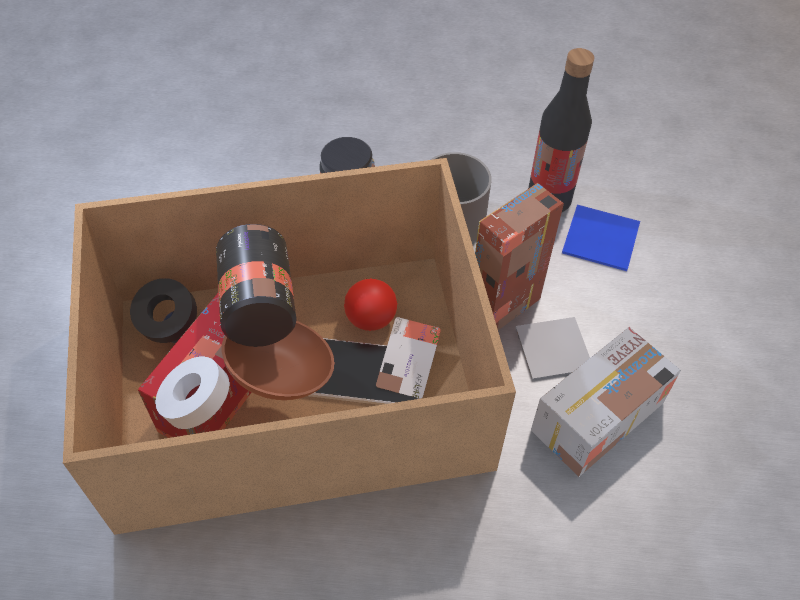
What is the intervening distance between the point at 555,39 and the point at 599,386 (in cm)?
66.6

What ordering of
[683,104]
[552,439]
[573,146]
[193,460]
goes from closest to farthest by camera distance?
1. [193,460]
2. [552,439]
3. [573,146]
4. [683,104]

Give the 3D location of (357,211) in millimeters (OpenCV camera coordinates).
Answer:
(-49, -101, 986)

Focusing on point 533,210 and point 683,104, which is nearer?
point 533,210

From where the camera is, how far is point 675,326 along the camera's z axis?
1.030 metres

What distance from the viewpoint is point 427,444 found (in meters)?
0.837

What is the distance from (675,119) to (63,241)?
856 millimetres

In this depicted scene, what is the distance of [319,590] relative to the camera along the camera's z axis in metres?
0.845

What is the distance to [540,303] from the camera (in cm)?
104.8

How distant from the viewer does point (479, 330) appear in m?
0.866

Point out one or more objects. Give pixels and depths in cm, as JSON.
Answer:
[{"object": "tile", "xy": [601, 237], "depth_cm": 110.4}]

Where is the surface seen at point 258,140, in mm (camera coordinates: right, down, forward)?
(-198, -223, 1206)

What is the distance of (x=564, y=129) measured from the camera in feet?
3.331

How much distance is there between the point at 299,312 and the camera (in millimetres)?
1033

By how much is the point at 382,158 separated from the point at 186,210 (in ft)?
1.122

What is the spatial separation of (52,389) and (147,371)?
0.106 meters

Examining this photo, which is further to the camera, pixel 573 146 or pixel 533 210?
pixel 573 146

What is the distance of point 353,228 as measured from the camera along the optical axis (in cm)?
100.8
